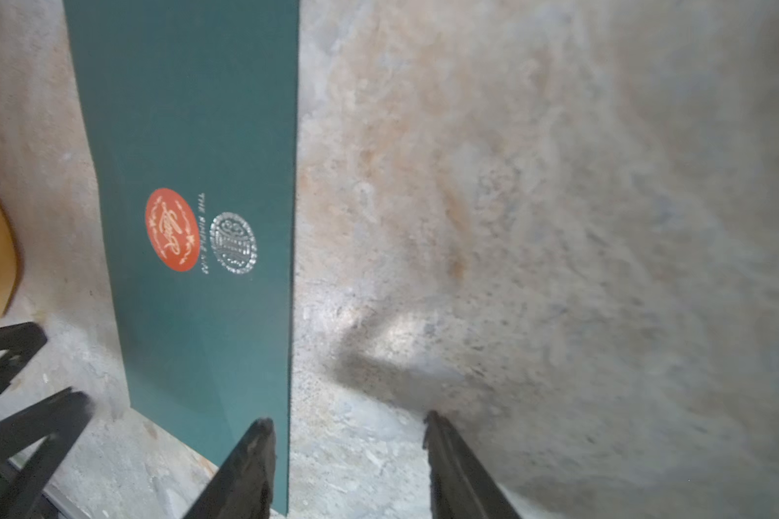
Operator: In an upside-down mirrored copy of this picture, flipped only top to bottom, which half holds the orange sticker near x=171, y=228: left or right?
Robot: left
Operator: If only the gripper can be moved, which way, left or right, should it go in the camera image to line up with the orange sticker near x=171, y=228?
Robot: left
Operator: Would pulling the silver sticker near x=233, y=242 to the right bring it closer to the centre of the photo?
Robot: yes
